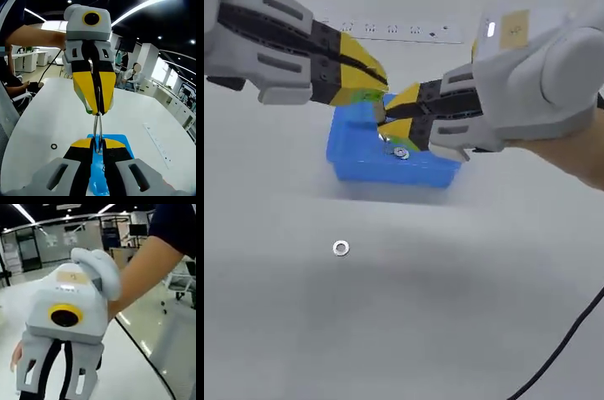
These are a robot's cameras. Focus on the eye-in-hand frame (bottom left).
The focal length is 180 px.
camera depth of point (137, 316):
9 ft
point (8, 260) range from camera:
18 ft
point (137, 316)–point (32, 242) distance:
15 ft
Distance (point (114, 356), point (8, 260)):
20 ft
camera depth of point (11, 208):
14 ft
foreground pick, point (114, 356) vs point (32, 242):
point (114, 356)
